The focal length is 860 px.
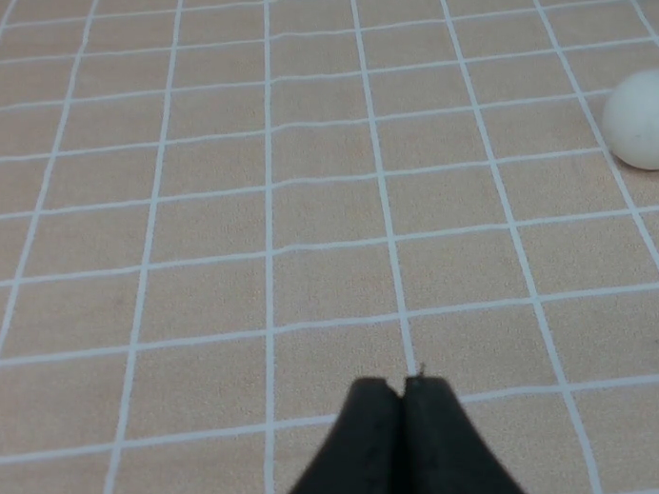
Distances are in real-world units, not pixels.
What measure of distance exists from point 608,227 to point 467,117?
8.9 centimetres

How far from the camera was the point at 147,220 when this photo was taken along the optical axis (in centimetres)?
35.3

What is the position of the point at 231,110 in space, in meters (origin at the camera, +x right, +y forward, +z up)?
(-0.045, 0.403, 0.064)

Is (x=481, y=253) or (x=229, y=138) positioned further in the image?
(x=229, y=138)

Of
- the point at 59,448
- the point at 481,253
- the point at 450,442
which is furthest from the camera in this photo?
the point at 481,253

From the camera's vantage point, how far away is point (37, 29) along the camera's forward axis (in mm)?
470

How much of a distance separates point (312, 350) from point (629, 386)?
0.106 meters

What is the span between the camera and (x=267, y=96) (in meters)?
0.410

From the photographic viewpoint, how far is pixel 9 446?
281 millimetres

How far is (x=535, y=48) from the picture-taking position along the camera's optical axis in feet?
1.387

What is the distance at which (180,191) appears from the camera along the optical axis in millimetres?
364

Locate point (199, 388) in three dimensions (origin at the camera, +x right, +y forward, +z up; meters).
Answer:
(-0.043, 0.290, -0.047)

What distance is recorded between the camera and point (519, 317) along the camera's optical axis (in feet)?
0.986

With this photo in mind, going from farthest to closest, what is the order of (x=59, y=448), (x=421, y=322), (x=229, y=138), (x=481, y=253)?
(x=229, y=138) > (x=481, y=253) > (x=421, y=322) > (x=59, y=448)

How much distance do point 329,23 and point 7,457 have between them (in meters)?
0.275

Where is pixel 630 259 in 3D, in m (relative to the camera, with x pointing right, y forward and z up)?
(0.113, 0.315, -0.005)

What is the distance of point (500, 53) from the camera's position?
42.2 centimetres

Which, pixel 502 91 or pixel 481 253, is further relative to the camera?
pixel 502 91

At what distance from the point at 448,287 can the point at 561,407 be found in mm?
63

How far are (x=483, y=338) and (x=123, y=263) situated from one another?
141 millimetres

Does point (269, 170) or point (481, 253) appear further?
point (269, 170)

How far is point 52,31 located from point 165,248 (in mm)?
189

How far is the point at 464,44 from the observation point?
0.430 metres
